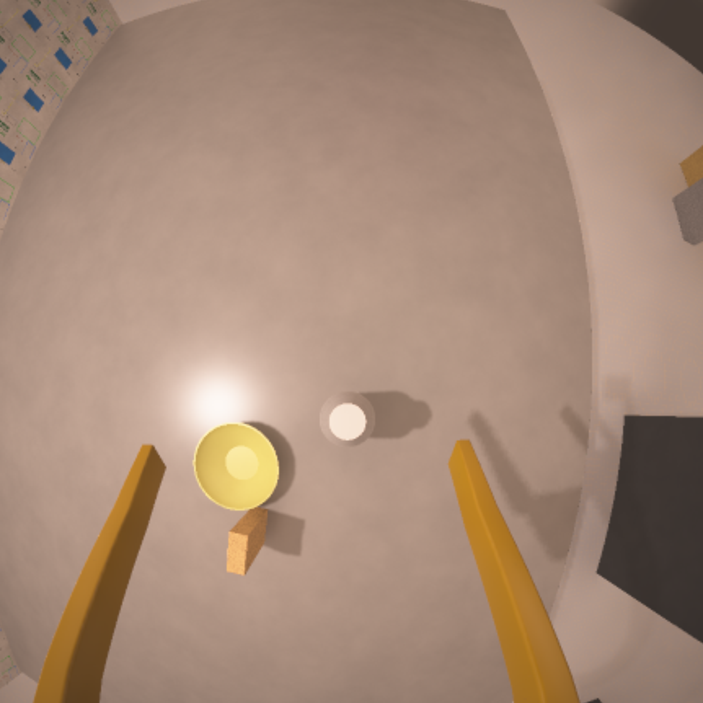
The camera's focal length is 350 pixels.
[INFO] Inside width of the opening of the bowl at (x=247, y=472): 10.2 cm
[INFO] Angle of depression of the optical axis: 82 degrees
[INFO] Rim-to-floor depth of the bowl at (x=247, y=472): 2.9 cm
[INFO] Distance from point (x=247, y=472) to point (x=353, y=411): 20.3 cm
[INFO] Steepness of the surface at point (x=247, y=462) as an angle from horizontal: 1 degree
